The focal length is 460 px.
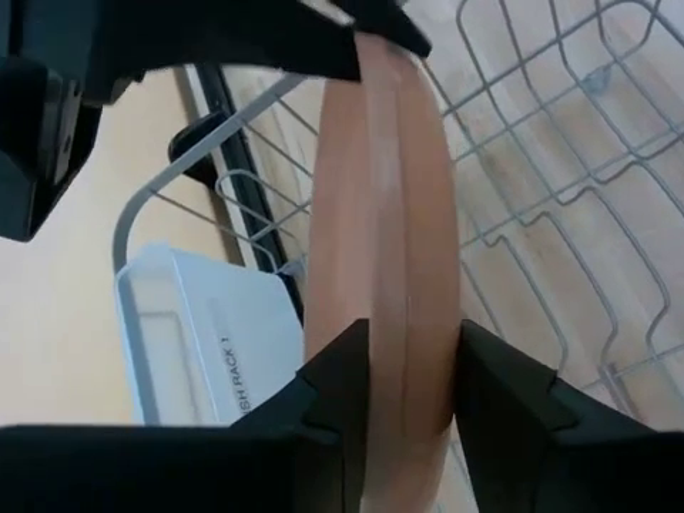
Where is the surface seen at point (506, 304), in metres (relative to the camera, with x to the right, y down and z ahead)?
(0.115, 0.033, 0.316)

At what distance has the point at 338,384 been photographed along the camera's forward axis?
0.234ft

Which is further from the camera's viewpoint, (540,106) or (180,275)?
(540,106)

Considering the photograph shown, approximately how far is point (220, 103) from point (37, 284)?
0.36 metres

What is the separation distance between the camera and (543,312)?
0.994ft

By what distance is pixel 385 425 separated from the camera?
8.6cm

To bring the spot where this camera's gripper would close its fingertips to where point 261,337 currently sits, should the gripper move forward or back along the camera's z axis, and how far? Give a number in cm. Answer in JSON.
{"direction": "forward", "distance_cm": 18.5}

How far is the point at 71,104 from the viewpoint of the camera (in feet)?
0.45

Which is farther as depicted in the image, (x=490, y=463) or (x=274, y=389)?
(x=274, y=389)

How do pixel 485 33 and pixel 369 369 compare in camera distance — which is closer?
pixel 369 369

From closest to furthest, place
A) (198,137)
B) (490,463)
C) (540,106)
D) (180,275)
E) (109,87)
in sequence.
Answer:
(490,463), (109,87), (180,275), (540,106), (198,137)

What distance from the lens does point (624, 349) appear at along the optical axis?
10.84 inches

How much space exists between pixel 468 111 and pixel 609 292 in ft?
0.57

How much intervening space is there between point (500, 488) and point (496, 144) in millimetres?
311

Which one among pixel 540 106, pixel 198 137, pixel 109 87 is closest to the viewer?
pixel 109 87

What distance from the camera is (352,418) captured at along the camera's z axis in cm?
6.8

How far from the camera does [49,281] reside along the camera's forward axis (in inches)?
24.31

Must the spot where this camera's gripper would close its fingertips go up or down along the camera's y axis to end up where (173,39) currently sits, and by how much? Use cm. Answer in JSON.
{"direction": "up", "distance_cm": 7.1}

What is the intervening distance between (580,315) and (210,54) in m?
0.27

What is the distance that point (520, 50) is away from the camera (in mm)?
350

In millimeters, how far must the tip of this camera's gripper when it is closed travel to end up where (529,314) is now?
229

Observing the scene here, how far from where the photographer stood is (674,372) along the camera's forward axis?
0.854 feet

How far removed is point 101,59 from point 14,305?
2.222ft

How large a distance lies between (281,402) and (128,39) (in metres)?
0.09

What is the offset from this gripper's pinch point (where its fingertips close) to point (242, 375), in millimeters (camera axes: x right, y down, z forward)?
(-72, 46, 153)

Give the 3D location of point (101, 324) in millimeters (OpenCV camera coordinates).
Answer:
(-276, 78, 545)

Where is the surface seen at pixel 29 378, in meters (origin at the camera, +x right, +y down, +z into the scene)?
(-0.390, 0.153, 0.594)
